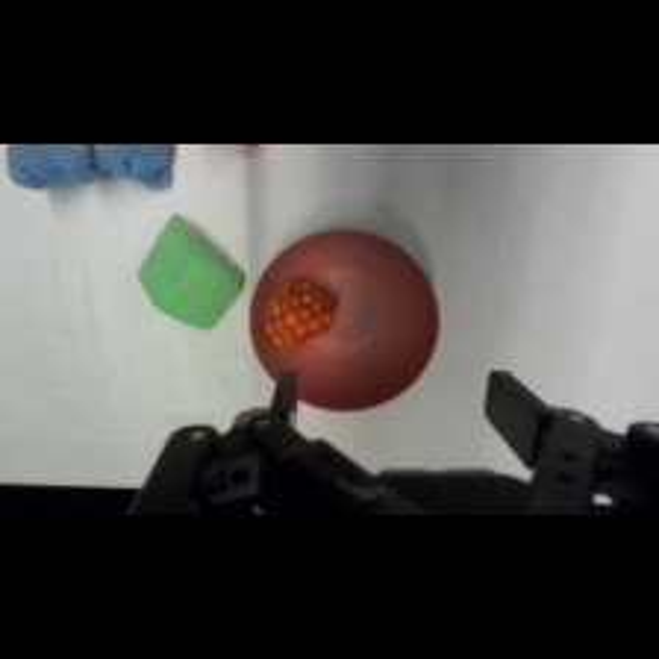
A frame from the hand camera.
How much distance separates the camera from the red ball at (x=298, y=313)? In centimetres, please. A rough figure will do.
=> ~33 cm.
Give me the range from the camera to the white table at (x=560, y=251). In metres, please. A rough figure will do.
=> ~0.35 m.
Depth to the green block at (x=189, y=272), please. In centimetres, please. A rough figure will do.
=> ~34 cm.
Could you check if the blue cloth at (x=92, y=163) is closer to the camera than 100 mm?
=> No.
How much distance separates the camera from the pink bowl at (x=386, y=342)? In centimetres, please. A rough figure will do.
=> ~38 cm.
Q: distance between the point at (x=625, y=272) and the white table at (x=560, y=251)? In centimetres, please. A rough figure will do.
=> ~7 cm.
